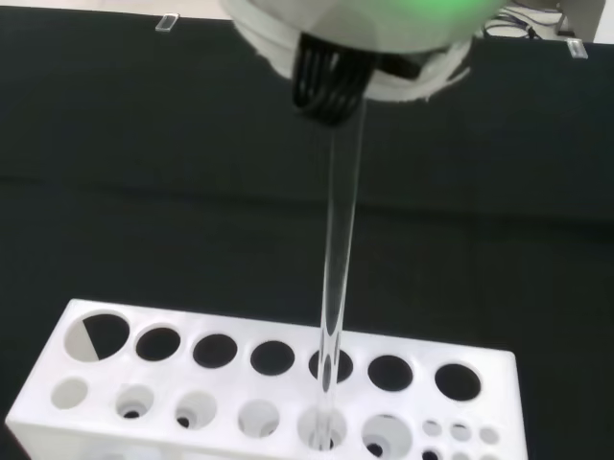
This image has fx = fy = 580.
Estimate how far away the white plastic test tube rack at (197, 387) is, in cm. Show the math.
Physical span ~ 22.8 cm
Edge pixels: (27, 379), (516, 379)
Span in the image = 516 - 27 = 489 px
Distance from the camera = focal length * physical span / span in the image = 580 * 22.8 / 489 = 27.0 cm
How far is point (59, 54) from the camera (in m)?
0.679
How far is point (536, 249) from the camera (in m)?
0.462
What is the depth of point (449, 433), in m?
0.258
